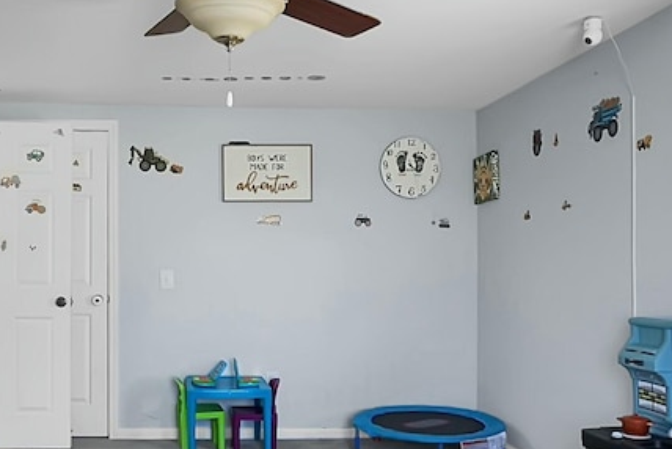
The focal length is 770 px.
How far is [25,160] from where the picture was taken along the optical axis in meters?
4.72

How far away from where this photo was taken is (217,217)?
5.15 metres

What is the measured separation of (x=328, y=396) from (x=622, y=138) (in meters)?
2.59

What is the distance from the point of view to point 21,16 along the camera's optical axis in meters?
3.20

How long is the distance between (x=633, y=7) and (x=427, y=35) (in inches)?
34.3

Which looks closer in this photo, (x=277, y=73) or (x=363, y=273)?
(x=277, y=73)

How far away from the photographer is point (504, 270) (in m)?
4.91

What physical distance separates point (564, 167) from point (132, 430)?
3.16 m

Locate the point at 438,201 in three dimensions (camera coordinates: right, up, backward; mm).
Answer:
(703, 156, -5357)

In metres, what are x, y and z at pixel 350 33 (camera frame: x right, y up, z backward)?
(0.05, 0.62, -2.53)

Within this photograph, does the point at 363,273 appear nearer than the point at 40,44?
No

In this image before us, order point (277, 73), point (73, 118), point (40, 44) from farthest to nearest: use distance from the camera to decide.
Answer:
point (73, 118) > point (277, 73) > point (40, 44)

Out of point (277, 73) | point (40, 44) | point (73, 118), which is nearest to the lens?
point (40, 44)

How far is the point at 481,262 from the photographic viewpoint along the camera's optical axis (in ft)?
17.4

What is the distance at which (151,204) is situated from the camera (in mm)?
5084

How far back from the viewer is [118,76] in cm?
426

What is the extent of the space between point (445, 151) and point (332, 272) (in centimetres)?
115

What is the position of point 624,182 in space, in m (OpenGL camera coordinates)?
(1.31, 0.19, -3.61)

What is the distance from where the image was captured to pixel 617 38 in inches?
144

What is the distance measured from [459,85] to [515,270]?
3.83 ft

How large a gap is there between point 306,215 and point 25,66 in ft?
6.72

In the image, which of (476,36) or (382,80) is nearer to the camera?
(476,36)

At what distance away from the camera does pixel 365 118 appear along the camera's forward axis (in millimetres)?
5305
